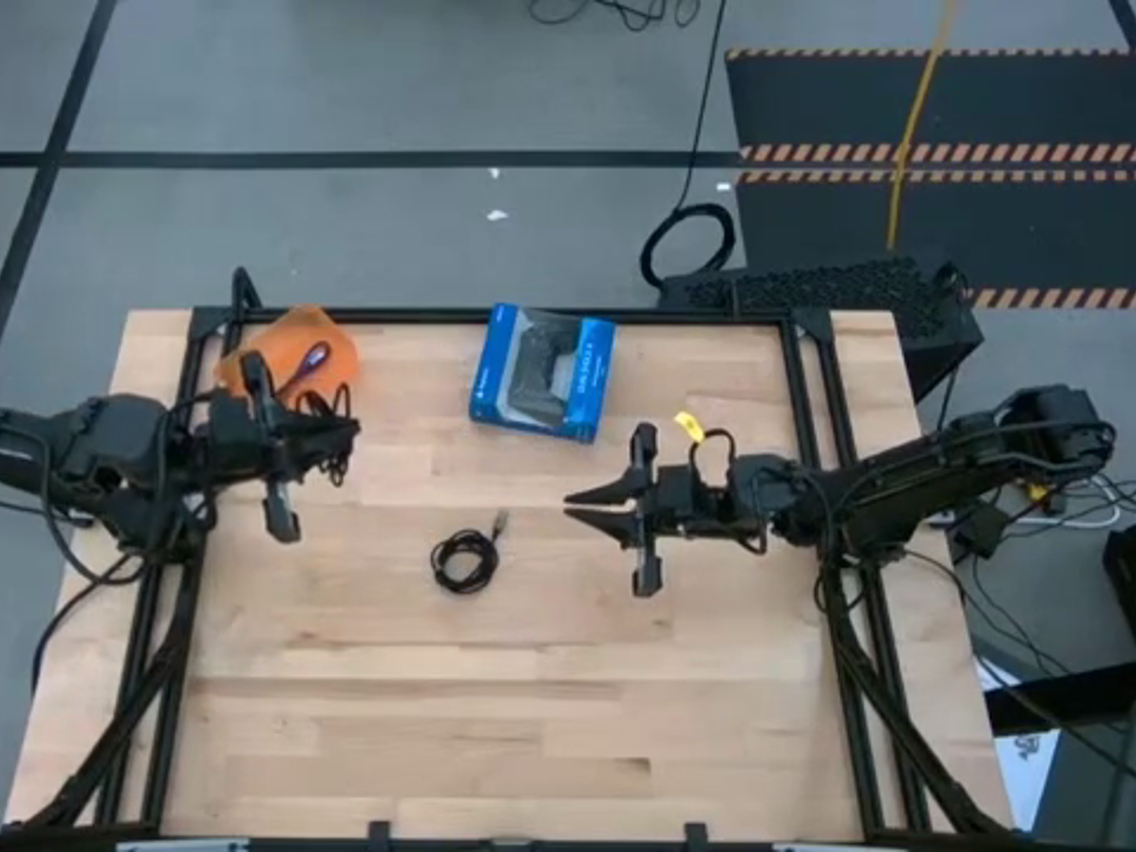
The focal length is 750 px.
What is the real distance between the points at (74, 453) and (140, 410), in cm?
11.9
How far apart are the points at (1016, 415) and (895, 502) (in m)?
0.18
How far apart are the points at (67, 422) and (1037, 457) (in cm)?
90.6
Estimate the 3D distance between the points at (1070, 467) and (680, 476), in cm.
34.2
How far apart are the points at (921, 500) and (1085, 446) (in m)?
0.19
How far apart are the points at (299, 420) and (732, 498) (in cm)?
42.6
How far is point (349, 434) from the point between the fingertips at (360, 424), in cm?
1.6
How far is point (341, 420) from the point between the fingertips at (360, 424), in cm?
1.9
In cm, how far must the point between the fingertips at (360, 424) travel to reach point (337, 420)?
2.3
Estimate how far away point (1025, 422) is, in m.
0.71
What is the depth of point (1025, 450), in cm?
71.7
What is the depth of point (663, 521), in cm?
76.9
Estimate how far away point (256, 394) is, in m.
0.72
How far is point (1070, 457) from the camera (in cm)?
67.6
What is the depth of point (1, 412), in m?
0.71
